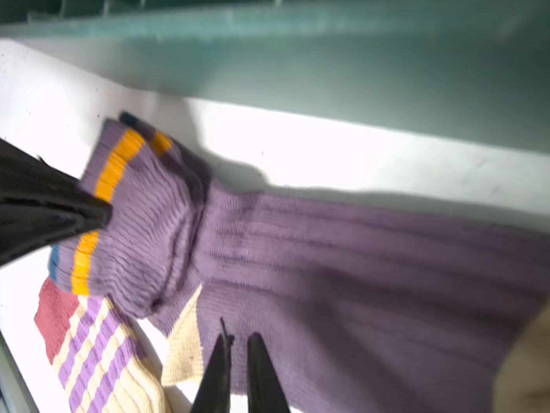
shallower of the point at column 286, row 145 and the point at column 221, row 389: the point at column 221, row 389
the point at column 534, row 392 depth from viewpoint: 9 centimeters
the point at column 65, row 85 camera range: 22 centimeters
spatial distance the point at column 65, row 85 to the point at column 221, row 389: 28 centimeters
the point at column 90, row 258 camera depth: 13 centimeters
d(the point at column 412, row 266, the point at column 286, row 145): 7 centimeters
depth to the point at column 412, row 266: 10 centimeters
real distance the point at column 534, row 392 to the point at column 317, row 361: 6 centimeters
